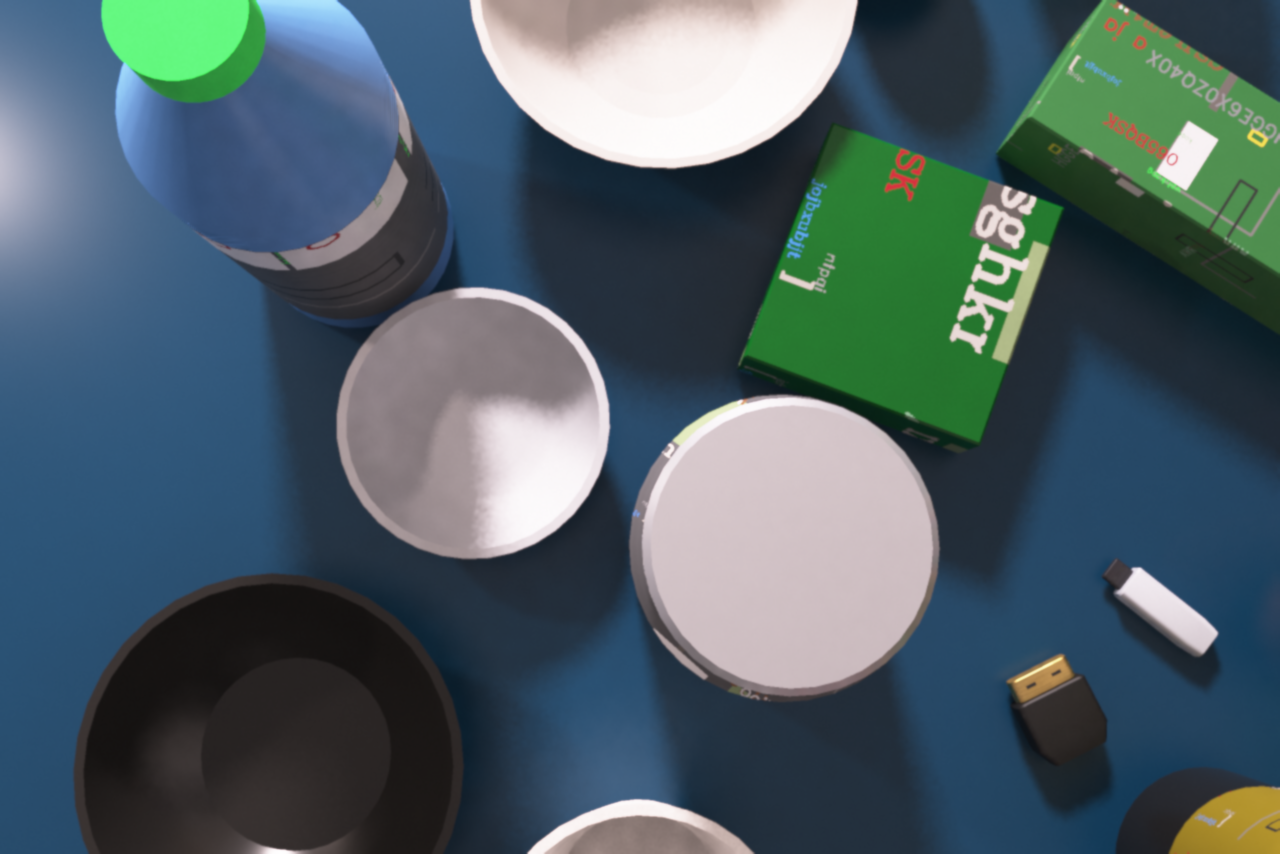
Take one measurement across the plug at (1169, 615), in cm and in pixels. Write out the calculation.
Actual size ≈ 4.0 cm
Endpoints: (1109, 567), (1208, 646)
Apparent size = √((1208 - 1109)² + (646 - 567)²) = 127 px
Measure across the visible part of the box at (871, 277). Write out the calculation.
Actual size ≈ 7.9 cm
Endpoints: (784, 245), (1019, 333)
Apparent size = √((1019 - 784)² + (333 - 245)²) = 251 px
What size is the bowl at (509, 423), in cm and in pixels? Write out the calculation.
Actual size ≈ 8.6 cm
Endpoints: (337, 423), (608, 423)
Apparent size = 608 - 337 = 271 px
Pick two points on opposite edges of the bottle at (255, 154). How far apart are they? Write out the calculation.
Actual size ≈ 6.3 cm
Endpoints: (160, 202), (393, 86)
Apparent size = √((393 - 160)² + (202 - 86)²) = 260 px
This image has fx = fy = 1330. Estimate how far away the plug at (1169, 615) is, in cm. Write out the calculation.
Depth = focal length × actual size / apparent size = 1330 × 4.0 / 127 = 41.9 cm
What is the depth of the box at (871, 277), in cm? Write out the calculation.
Depth = focal length × actual size / apparent size = 1330 × 7.9 / 251 = 41.9 cm
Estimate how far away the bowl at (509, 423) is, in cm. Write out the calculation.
Depth = focal length × actual size / apparent size = 1330 × 8.6 / 271 = 42.2 cm
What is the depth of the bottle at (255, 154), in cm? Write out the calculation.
Depth = focal length × actual size / apparent size = 1330 × 6.3 / 260 = 32.2 cm
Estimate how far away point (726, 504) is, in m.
0.318
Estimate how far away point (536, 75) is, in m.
0.440
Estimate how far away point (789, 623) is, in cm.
31.5
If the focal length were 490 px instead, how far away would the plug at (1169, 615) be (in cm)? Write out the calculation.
Depth = focal length × actual size / apparent size = 490 × 4.0 / 127 = 15.4 cm
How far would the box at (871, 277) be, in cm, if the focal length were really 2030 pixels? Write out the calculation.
Depth = focal length × actual size / apparent size = 2030 × 7.9 / 251 = 63.9 cm
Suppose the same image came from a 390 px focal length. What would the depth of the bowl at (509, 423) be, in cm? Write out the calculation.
Depth = focal length × actual size / apparent size = 390 × 8.6 / 271 = 12.4 cm
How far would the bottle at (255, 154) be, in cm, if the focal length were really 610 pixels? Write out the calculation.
Depth = focal length × actual size / apparent size = 610 × 6.3 / 260 = 14.8 cm
